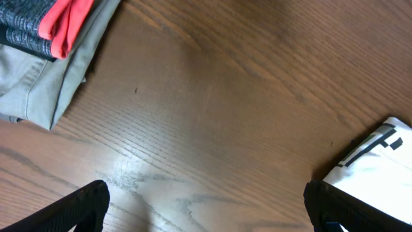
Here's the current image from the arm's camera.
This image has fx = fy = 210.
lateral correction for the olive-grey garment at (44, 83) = left
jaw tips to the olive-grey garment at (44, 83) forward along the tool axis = 6.0 inches
